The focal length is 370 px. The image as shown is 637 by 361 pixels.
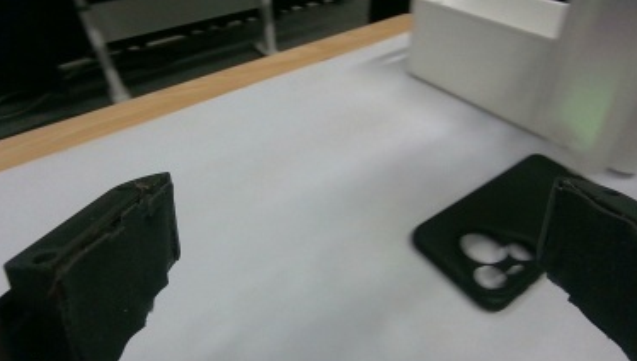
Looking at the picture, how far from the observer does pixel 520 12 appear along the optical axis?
40.2 cm

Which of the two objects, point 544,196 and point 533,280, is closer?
point 533,280

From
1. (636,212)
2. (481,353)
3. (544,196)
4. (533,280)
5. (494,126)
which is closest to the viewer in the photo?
(636,212)

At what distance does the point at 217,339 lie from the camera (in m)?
0.222

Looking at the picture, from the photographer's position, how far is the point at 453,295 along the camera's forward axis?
0.239 metres

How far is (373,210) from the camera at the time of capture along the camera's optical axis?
0.295 metres

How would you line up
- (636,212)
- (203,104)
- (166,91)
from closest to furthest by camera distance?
(636,212)
(203,104)
(166,91)

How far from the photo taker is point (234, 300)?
24.1 centimetres

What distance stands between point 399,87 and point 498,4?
0.479 ft

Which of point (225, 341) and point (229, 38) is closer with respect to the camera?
point (225, 341)

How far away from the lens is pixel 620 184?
0.312 meters

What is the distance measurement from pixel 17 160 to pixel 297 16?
223.9 centimetres

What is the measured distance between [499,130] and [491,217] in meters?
0.135

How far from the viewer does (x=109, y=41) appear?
4.906 ft

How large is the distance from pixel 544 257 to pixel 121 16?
1744 millimetres

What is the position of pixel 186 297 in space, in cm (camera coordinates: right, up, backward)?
(-8.6, -7.6, -24.3)

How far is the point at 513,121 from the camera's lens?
371 mm

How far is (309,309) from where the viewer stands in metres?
0.235

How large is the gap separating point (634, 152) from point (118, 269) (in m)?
0.380

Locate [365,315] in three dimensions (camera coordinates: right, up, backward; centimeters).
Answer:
(2.9, -8.4, -23.1)

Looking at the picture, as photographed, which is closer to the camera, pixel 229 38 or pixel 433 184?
pixel 433 184

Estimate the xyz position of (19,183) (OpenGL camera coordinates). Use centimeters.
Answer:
(-26.3, -0.2, -32.7)

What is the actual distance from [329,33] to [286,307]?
2142mm
